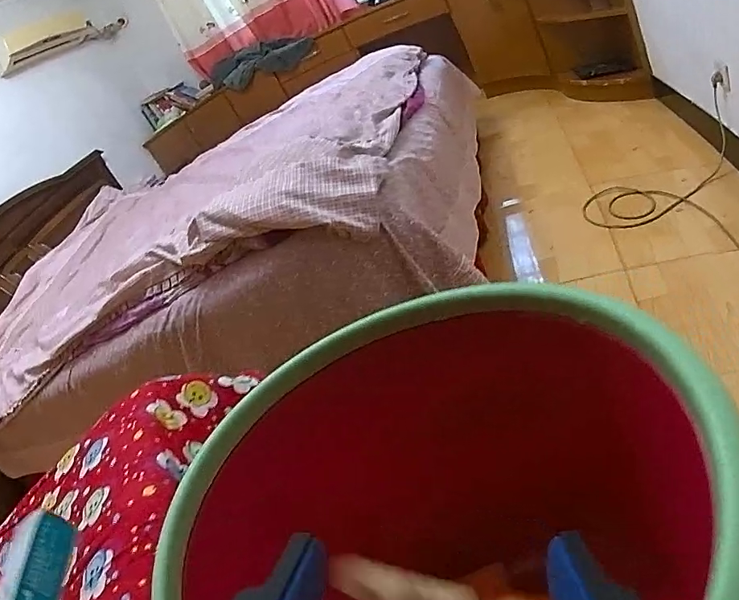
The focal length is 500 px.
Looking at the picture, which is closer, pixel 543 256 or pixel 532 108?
pixel 543 256

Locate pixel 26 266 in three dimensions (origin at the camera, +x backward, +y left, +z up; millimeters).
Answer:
(-2174, 1822, 299)

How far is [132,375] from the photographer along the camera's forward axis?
100.0 cm

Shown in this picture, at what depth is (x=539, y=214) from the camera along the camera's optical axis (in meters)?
1.45

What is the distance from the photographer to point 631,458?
0.20 metres

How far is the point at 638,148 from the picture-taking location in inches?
60.80

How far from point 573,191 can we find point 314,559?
1.57 meters

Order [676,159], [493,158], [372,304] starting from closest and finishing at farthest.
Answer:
[372,304], [676,159], [493,158]

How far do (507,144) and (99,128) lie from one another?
107.56 inches

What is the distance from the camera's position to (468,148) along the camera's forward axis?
154.4 cm

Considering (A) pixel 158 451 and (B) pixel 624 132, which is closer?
(A) pixel 158 451

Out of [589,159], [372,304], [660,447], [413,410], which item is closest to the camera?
[660,447]

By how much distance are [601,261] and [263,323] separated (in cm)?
81.9

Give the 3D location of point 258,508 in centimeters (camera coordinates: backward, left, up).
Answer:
(-24.0, 6.1, -10.7)

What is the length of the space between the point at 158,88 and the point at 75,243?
73.74 inches

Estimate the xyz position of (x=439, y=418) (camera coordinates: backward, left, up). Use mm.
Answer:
(-267, -39, -66)

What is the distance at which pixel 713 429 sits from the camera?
113 mm

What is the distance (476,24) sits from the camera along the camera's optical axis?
8.116 ft

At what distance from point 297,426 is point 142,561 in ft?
0.39

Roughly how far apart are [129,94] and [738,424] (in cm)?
415.0

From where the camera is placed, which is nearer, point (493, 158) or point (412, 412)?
point (412, 412)

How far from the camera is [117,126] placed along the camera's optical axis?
10.334 feet

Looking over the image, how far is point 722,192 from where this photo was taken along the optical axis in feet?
3.75
